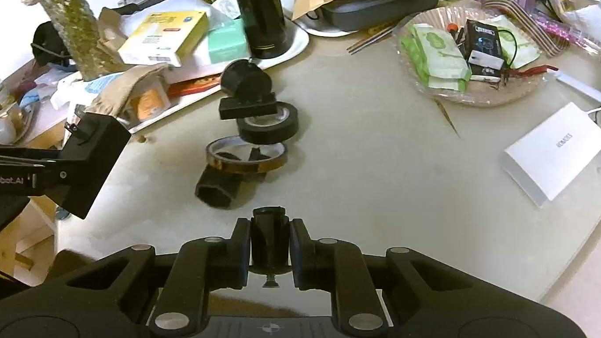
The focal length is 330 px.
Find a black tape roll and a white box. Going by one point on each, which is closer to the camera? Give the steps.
Black tape roll: at (270, 129), depth ≈ 35.7 cm
White box: at (554, 153), depth ≈ 25.3 cm
Depths: 25.3 < 35.7
Closer to the camera: white box
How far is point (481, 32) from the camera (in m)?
0.362
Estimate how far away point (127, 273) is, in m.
0.071
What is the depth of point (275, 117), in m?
0.377
